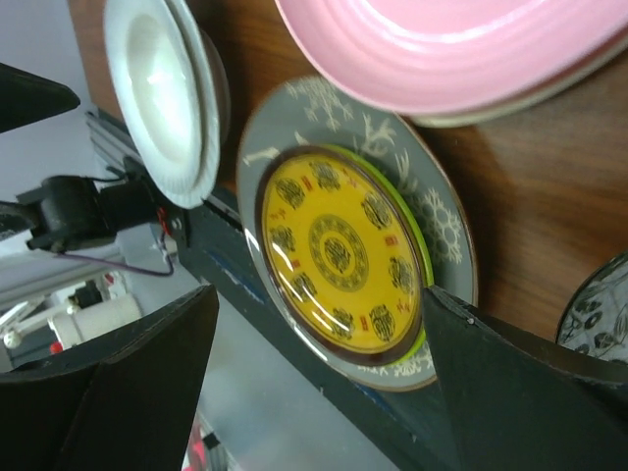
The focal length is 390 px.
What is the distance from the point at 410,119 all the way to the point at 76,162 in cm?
74.5

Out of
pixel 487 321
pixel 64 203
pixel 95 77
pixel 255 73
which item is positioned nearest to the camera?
pixel 487 321

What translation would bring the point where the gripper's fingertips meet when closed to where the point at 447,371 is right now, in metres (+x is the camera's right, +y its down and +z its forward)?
(0.039, 0.020, -0.036)

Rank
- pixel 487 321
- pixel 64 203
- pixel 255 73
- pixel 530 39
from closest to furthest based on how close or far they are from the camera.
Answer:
pixel 487 321 → pixel 530 39 → pixel 255 73 → pixel 64 203

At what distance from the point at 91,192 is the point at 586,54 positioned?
1.645 ft

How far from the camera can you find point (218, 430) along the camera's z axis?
0.70m

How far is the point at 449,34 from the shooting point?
0.16m

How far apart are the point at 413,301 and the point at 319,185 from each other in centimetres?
9.3

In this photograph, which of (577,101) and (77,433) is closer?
(77,433)

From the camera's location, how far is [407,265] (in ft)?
0.70

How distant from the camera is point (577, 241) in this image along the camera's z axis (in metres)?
0.16

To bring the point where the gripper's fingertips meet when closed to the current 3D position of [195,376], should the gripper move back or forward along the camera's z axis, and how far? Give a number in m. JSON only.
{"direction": "back", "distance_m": 0.031}

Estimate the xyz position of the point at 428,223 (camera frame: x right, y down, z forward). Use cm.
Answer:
(5.6, -1.0, 20.3)

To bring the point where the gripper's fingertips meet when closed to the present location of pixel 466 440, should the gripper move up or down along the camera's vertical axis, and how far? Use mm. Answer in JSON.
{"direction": "down", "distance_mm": 34}

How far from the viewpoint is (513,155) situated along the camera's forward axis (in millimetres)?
172

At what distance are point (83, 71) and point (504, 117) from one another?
2.384 ft

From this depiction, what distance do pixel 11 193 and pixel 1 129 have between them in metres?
0.56

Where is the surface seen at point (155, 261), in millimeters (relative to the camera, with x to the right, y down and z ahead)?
(-286, 34, 661)

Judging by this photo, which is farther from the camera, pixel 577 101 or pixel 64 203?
pixel 64 203

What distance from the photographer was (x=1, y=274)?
0.69 metres

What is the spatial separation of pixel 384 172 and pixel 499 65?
8.6cm

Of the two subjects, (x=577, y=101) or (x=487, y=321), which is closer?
(x=487, y=321)

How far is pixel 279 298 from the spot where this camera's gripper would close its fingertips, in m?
0.17

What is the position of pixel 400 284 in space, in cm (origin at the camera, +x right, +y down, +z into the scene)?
(4.6, 2.5, 22.4)

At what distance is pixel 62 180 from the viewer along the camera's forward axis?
17.50 inches

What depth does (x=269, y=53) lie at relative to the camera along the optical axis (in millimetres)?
273

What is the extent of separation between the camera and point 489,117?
169 mm
